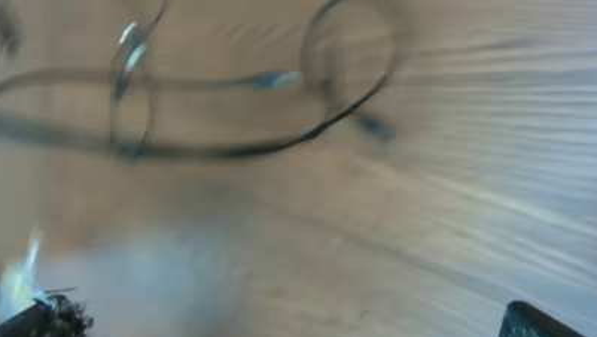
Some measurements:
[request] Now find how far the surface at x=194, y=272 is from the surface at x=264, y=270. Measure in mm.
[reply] 130 mm
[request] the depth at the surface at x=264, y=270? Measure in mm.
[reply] 550 mm
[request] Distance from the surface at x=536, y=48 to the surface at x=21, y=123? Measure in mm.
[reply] 891 mm
